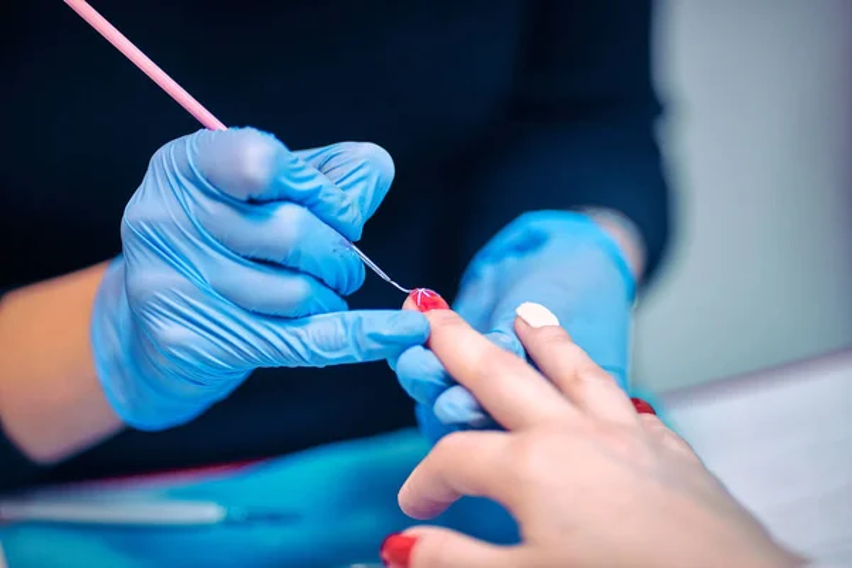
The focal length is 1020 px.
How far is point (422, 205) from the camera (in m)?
0.531
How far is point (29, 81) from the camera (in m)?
0.428
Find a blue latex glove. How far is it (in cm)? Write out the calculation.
Location: (239, 271)
Opposite edges: (102, 379), (389, 158)
Size in the image = sqrt((389 - 102)^2 + (379 - 158)^2) = 362 px
Real size ≈ 13.5 cm
Depth = focal length * real size / size in the image = 1020 * 13.5 / 362 = 38.0 cm
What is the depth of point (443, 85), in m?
0.503
